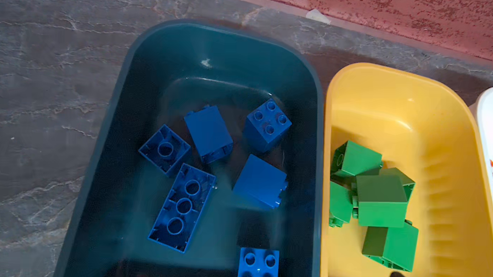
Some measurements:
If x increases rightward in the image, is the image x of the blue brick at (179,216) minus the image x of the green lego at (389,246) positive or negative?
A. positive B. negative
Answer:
B.
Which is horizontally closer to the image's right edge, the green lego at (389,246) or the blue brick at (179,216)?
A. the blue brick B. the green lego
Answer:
B.
